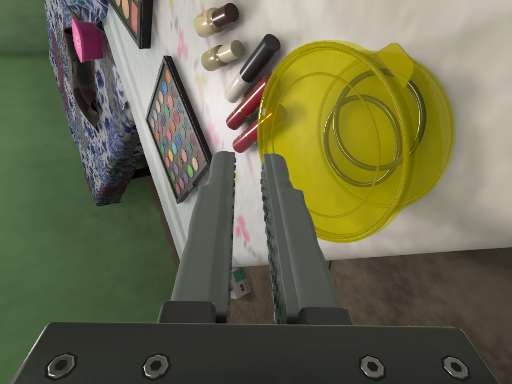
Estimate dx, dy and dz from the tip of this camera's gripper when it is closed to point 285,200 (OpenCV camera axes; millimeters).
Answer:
(15, 16, -45)

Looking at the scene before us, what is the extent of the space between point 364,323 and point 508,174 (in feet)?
3.607

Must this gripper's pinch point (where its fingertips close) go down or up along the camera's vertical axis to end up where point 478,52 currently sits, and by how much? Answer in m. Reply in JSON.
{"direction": "up", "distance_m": 0.061}

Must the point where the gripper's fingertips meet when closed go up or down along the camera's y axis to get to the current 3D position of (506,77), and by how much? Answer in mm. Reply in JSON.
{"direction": "up", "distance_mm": 45}

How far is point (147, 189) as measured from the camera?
2760 millimetres

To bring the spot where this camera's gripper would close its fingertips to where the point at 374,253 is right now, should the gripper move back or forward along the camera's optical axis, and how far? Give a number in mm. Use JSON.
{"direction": "forward", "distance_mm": 104}

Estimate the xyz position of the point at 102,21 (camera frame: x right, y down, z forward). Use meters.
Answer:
(-0.351, -0.389, 0.733)

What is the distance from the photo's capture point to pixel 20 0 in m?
2.064

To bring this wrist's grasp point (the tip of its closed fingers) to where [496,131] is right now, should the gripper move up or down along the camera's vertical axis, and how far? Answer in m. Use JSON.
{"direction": "up", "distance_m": 0.019}

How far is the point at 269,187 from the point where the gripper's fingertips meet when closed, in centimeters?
3.8

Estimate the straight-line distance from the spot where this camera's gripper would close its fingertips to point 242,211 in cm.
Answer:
25.1

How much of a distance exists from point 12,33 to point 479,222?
3.048m

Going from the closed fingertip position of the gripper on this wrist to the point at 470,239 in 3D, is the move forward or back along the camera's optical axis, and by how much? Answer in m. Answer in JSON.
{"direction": "forward", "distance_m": 0.034}

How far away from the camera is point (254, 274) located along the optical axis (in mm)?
1713

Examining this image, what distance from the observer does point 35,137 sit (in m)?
2.438

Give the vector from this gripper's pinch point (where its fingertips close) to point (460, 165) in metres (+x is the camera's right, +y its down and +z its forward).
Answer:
(0.125, -0.003, 0.023)

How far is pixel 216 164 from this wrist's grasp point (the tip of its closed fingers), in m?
0.025

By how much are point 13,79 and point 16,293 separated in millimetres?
1590

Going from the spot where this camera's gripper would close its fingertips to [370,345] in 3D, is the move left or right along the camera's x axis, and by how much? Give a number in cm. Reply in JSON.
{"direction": "right", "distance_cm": 2.5}

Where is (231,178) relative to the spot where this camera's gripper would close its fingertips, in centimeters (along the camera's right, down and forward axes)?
(-0.6, 0.7, -3.1)
